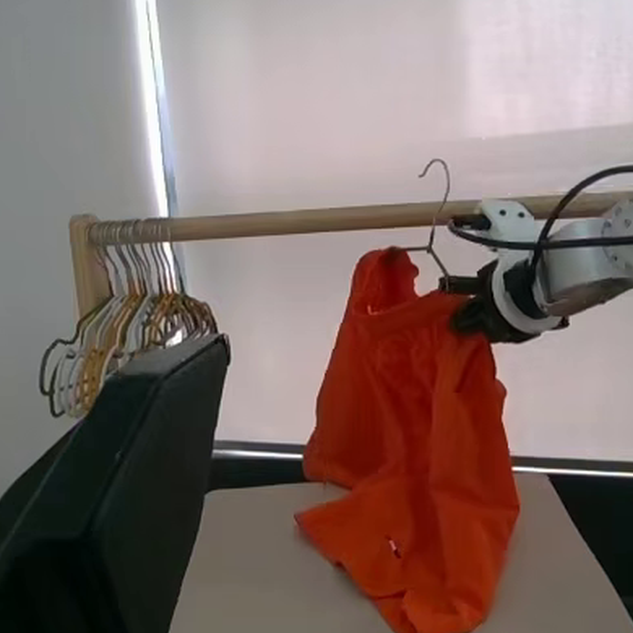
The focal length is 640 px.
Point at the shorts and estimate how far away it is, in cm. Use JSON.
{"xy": [413, 435], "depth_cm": 66.3}
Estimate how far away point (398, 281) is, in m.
0.685
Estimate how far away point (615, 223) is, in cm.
44.8
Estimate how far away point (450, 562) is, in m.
0.531
